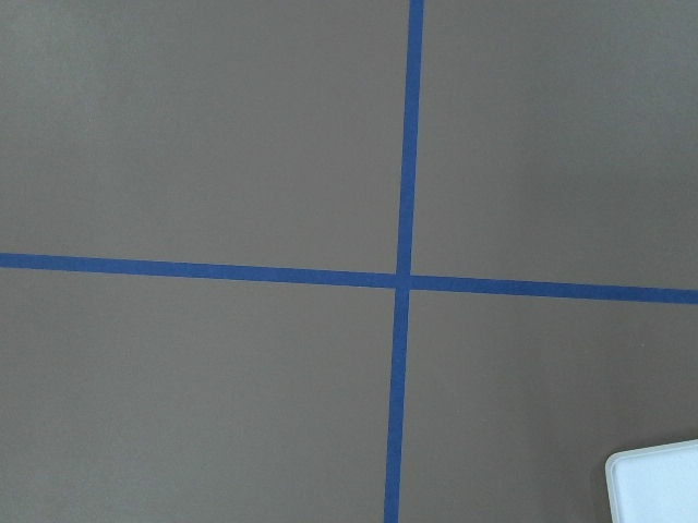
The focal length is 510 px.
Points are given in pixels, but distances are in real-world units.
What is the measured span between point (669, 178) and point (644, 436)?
18.0 centimetres

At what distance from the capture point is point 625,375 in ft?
1.148

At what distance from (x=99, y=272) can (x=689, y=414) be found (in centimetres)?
42.1

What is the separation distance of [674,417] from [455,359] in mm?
157

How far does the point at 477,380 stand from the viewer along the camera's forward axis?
0.351m

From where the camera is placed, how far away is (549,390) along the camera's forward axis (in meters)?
0.350

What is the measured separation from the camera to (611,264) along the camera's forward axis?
1.155ft

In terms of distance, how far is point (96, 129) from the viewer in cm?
35.7

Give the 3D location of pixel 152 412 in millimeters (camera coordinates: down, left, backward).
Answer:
(103, 137, -352)

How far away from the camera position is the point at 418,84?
1.168 ft

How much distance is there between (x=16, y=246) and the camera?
355 millimetres

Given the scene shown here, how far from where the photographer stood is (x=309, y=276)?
35.3 centimetres

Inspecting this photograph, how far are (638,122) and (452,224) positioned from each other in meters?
0.149

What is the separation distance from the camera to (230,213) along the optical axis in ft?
1.164

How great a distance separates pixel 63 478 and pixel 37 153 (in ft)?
0.751

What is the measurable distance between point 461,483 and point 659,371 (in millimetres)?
157

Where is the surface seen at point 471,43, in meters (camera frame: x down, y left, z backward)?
(-0.156, -0.086, -0.357)

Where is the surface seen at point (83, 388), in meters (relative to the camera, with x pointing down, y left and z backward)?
(0.086, 0.185, -0.352)
